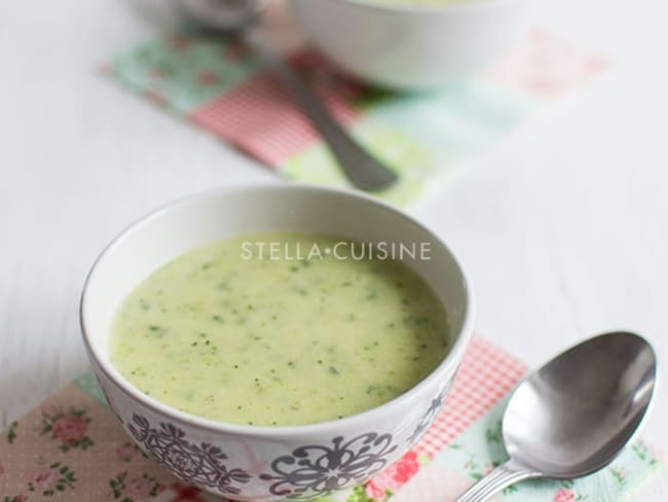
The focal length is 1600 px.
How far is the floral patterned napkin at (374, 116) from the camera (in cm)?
85.3
